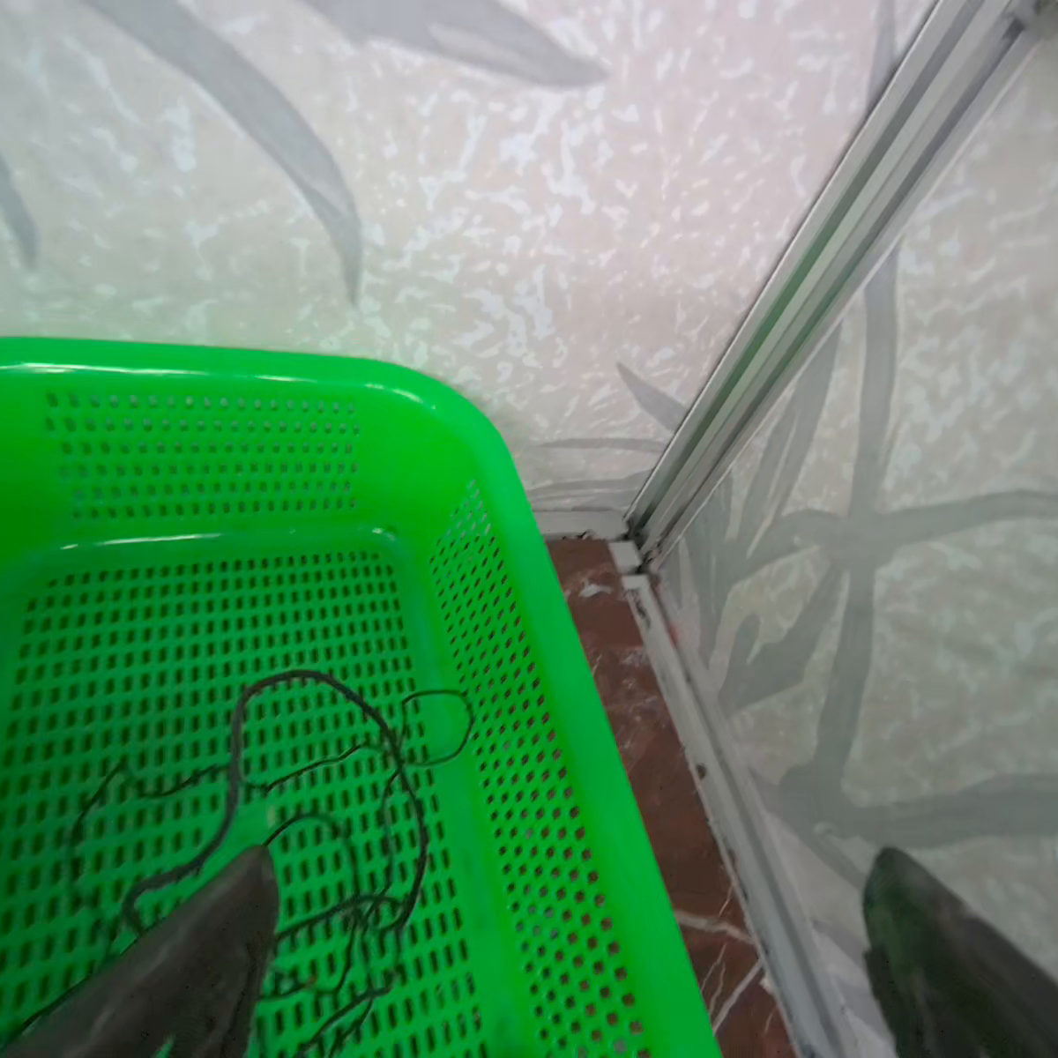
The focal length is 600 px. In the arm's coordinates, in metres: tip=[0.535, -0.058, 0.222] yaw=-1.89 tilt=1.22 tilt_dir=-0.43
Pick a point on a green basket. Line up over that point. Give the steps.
Green basket: at (53, 538)
Going straight down, the gripper lands at: (407, 1017)
Offset right in the picture ≈ -0.200 m
Offset up in the picture ≈ 0.168 m
Picture right, in the arm's axes = (cos(yaw), sin(yaw)) = (cos(-1.89), sin(-1.89)) = (-0.314, -0.949)
Picture up, in the arm's axes = (-sin(yaw), cos(yaw)) = (0.949, -0.314)
Move = offset right · picture right + offset up · picture up = -0.200 · (-0.314, -0.949) + 0.168 · (0.949, -0.314) = (0.222, 0.137) m
Goal = tip + move = (0.535, -0.058) + (0.222, 0.137) = (0.757, 0.079) m
Distance to move = √(0.222² + 0.137²) = 0.261 m
Lined up before moving (within 0.02 m)? 0.261 ≥ 0.02, so no
